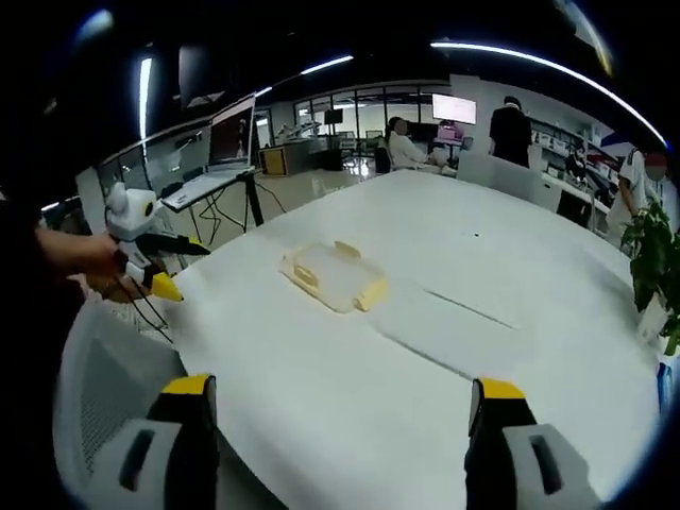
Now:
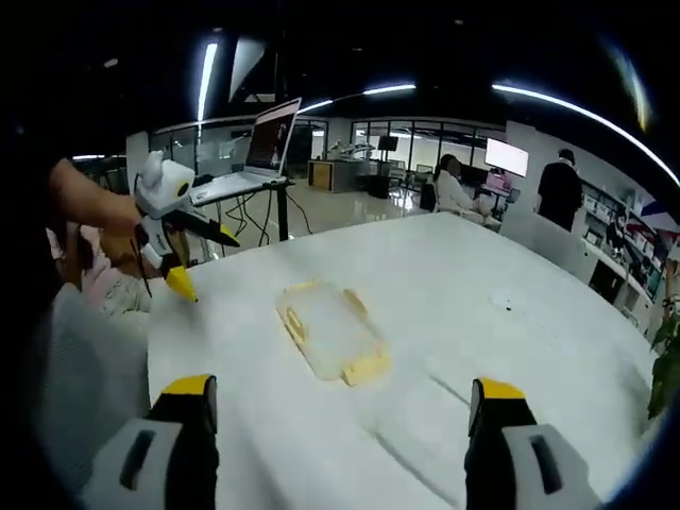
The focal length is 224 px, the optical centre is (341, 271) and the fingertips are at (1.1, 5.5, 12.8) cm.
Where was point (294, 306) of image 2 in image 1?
[300, 263]
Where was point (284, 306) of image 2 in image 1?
[289, 266]
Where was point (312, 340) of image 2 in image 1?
[322, 285]
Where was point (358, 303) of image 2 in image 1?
[351, 250]
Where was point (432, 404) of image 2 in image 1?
[431, 310]
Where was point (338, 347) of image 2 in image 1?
[345, 286]
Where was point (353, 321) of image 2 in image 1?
[349, 266]
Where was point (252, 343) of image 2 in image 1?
[270, 304]
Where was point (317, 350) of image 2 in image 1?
[328, 291]
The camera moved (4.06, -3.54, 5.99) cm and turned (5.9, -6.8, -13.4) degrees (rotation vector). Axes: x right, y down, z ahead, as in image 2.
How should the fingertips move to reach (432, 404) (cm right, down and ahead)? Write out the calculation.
In image 1: (431, 310)
Lens distortion: too large to triangulate
Depth by eye ≈ 20.9 cm
Right of the camera ≈ 10.5 cm
Down from the camera ≈ 15.4 cm
From the fingertips = (right, down, depth) - fingertips = (10.5, 15.4, 20.9) - (1.1, 5.5, 12.8) = (9.4, 9.9, 8.1) cm
Is that point where the fingertips would close? no
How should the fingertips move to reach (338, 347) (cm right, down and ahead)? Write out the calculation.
In image 1: (345, 286)
Lens distortion: too large to triangulate
Depth by eye ≈ 27.6 cm
Right of the camera ≈ -0.4 cm
Down from the camera ≈ 9.9 cm
From the fingertips = (right, down, depth) - fingertips = (-0.4, 9.9, 27.6) - (1.1, 5.5, 12.8) = (-1.5, 4.4, 14.8) cm
Is that point where the fingertips would close? no
